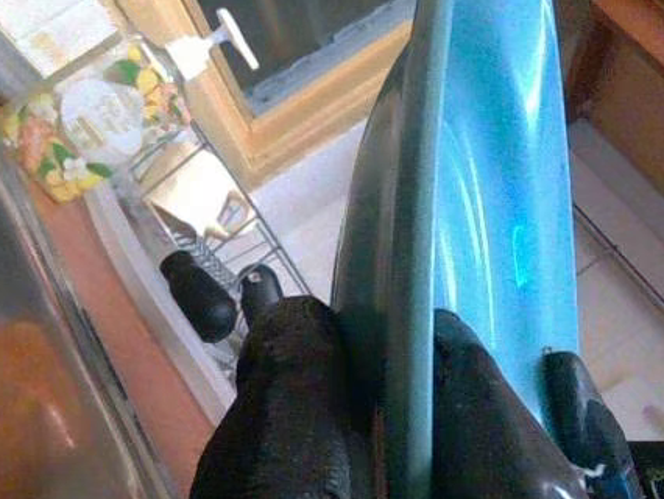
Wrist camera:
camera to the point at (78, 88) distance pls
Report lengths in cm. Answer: Roughly 42.0 centimeters from the viewpoint.
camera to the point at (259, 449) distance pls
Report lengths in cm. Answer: Roughly 6.0 centimeters from the viewpoint.
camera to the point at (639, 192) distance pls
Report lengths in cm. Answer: Roughly 97.2 centimeters from the viewpoint.
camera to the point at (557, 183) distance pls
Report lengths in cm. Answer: Roughly 21.7 centimeters from the viewpoint.
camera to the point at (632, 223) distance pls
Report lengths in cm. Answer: Roughly 96.3 centimeters from the viewpoint.
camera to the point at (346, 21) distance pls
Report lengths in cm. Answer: Roughly 82.2 centimeters from the viewpoint.
